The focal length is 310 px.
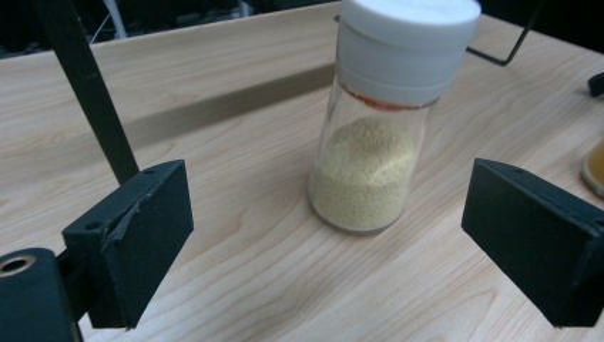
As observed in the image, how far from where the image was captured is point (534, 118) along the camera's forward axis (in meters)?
0.34

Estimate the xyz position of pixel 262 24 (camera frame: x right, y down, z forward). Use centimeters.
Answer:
(-6.3, -23.3, 49.0)

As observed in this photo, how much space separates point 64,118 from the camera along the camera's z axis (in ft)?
0.97

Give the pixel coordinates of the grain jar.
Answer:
[373,143]

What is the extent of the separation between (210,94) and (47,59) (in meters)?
0.22

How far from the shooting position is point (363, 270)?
0.679 ft

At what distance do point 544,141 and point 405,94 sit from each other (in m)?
0.26

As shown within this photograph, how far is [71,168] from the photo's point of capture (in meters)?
0.25

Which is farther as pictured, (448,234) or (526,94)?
(526,94)

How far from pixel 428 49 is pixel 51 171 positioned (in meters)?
0.29

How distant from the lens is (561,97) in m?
0.38

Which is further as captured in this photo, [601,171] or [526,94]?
[526,94]

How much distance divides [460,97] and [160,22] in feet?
7.06

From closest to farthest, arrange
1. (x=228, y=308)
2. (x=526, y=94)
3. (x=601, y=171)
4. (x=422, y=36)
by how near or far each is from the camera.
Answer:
(x=422, y=36) < (x=228, y=308) < (x=601, y=171) < (x=526, y=94)

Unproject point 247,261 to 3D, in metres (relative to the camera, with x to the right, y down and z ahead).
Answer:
(-0.037, 0.061, 0.208)

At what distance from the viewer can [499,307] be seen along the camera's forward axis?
0.19 meters

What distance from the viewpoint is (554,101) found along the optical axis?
37.4cm

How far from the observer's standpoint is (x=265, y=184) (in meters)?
0.26
